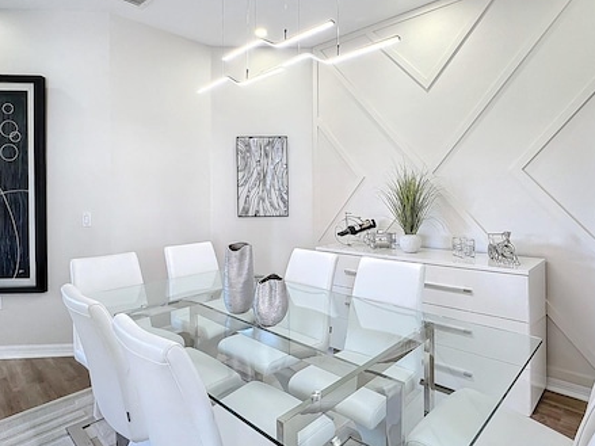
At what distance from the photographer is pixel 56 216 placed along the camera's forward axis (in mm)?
3640

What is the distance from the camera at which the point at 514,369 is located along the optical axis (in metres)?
1.59

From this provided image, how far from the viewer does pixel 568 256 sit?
255 cm

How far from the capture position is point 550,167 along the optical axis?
2577 mm

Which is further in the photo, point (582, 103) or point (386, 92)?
point (386, 92)

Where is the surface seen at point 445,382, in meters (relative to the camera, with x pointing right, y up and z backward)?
(0.66, -0.70, -1.72)

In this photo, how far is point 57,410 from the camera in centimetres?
276

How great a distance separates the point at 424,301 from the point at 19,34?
4055 mm

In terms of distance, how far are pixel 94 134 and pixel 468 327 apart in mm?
3416

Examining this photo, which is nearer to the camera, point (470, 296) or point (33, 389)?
point (470, 296)

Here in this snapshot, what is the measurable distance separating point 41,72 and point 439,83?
11.4 feet

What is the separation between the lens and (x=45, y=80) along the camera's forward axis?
3549 mm

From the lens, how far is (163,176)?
156 inches

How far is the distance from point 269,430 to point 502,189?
2415mm

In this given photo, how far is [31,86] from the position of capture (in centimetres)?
350

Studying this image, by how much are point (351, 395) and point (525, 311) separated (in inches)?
56.1

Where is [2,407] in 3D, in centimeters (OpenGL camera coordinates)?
(-191, -119, -284)

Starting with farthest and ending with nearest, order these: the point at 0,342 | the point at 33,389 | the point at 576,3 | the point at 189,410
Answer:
the point at 0,342 > the point at 33,389 > the point at 576,3 > the point at 189,410

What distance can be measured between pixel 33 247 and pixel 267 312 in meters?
2.59

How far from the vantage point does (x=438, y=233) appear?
10.6 feet

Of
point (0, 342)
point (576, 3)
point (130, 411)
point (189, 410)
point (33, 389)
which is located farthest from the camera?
point (0, 342)

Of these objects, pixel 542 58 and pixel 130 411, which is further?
pixel 542 58

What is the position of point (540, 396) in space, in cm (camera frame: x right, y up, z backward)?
(164, -116, -257)
